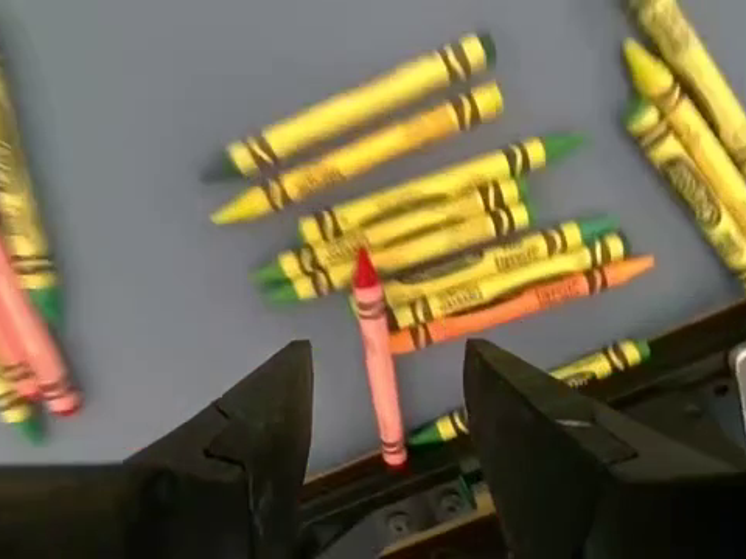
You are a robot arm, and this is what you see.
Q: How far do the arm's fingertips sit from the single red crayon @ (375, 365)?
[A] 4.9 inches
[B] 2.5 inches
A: B
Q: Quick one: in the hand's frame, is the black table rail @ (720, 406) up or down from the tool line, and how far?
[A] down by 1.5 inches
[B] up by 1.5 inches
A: A
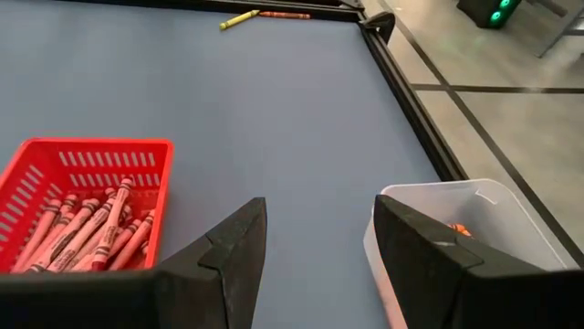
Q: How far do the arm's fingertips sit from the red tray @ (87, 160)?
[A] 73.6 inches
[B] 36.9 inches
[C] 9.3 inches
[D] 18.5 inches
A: C
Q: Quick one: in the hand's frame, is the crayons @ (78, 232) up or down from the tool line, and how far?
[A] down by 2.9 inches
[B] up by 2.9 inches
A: A
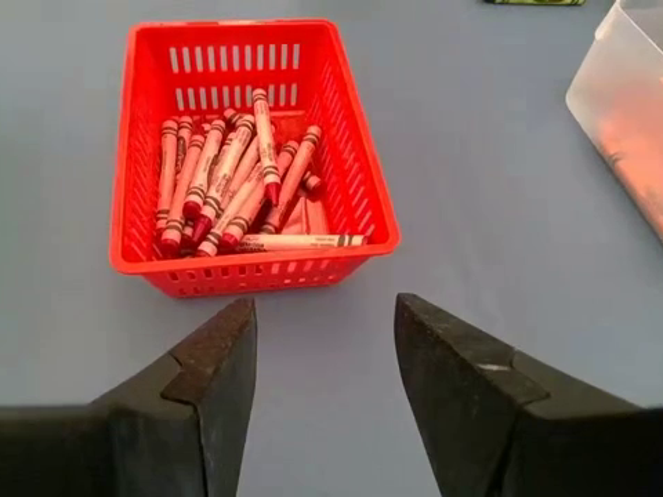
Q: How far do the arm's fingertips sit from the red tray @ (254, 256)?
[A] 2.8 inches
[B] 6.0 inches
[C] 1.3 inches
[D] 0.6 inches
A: A
